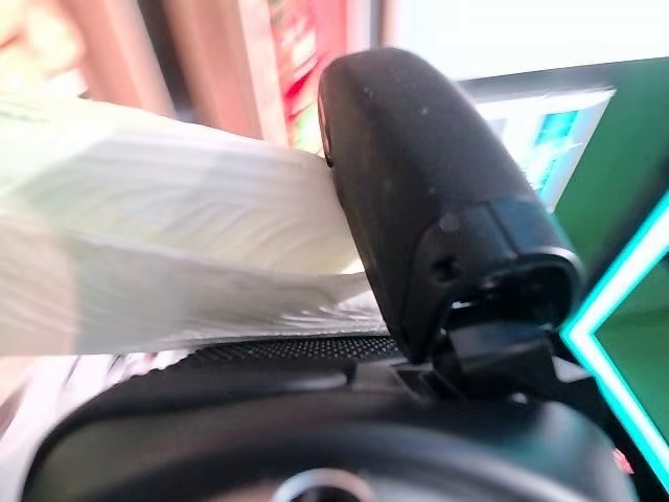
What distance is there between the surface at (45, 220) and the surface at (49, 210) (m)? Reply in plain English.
approx 0.003 m

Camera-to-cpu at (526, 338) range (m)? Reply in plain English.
I can't tell, because I don't see any cpu.

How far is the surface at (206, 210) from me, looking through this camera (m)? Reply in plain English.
About 0.103 m.

